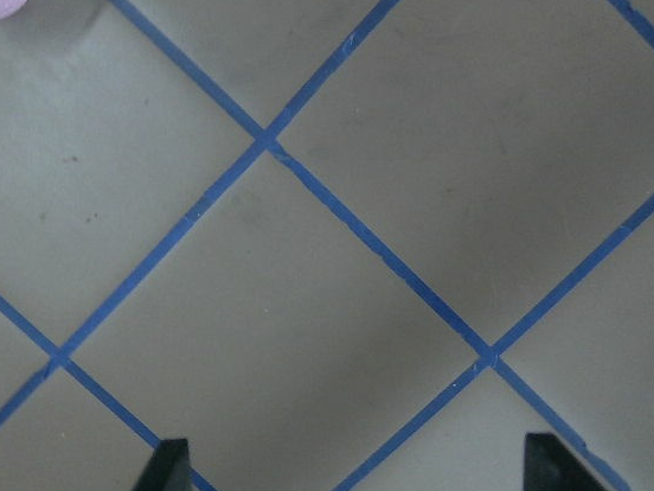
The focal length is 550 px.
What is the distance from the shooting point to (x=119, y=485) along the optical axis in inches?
17.75

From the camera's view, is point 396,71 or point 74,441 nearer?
point 396,71

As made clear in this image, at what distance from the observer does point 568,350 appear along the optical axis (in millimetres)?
426

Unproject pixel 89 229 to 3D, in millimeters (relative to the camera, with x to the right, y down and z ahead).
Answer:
(-182, -12, 419)

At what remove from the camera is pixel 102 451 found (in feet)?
1.47

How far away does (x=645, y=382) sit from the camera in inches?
16.88

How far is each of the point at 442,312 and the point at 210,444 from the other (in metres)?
0.21

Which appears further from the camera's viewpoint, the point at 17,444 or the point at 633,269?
the point at 17,444

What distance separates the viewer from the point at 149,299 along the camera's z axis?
42.7 cm

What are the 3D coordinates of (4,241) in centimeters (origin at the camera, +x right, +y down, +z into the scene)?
(-25.1, -0.3, 42.2)

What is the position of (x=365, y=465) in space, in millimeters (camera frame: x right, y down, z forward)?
(31, 177, 444)

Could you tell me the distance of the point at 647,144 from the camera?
40.2 centimetres

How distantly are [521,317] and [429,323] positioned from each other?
0.07 m

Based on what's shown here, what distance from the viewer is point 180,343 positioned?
0.43 m

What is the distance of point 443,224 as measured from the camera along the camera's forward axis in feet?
1.36

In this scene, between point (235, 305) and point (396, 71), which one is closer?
point (396, 71)

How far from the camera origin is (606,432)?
1.429 ft

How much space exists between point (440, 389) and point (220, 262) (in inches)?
7.76

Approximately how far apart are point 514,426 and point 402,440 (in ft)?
0.29

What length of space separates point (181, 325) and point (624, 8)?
1.298 feet

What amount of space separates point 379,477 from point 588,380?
180 millimetres
